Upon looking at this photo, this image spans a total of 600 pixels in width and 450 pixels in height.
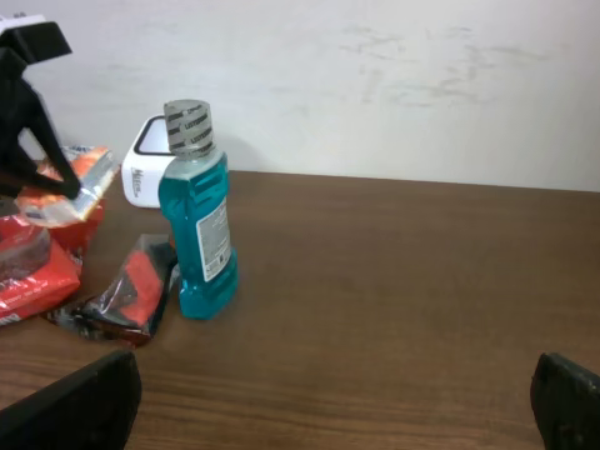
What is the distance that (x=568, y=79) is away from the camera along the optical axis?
511 millimetres

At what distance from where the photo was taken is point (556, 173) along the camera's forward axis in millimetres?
576

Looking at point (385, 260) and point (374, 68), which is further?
point (374, 68)

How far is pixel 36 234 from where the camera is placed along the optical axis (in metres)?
0.394

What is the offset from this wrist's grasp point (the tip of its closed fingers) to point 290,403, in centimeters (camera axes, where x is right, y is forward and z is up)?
(-1.4, 18.8, -8.9)

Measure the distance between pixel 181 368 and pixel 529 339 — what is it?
28.2cm

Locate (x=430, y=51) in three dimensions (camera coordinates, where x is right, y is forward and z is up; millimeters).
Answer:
(174, 523, 230)

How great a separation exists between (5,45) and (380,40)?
1.320 feet

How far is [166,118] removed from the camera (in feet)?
0.951

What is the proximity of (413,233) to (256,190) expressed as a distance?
0.757 ft

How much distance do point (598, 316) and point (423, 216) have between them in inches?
8.76

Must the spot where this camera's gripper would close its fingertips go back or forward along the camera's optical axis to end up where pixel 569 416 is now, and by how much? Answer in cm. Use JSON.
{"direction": "back", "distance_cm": 1.8}

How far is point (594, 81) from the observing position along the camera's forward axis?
1.664 feet

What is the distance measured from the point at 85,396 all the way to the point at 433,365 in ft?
0.915

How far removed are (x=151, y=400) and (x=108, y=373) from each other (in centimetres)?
23.1

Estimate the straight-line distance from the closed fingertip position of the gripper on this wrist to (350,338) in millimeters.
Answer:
250

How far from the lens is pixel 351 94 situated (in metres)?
0.566

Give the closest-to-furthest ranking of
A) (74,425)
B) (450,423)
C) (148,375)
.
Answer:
1. (74,425)
2. (450,423)
3. (148,375)

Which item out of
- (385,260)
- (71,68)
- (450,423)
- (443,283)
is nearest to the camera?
(450,423)

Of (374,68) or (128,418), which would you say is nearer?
(128,418)

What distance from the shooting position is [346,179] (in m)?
0.620

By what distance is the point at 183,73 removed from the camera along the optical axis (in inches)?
23.15

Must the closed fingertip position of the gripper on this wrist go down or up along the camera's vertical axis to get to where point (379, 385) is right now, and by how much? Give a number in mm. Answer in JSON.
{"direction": "down", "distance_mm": 83}

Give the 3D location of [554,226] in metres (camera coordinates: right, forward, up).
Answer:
(0.324, 0.488, -0.002)

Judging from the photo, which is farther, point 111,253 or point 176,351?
point 111,253

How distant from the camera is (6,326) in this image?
0.356 metres

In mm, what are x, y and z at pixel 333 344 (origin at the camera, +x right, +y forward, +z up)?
(28, 328, -97)
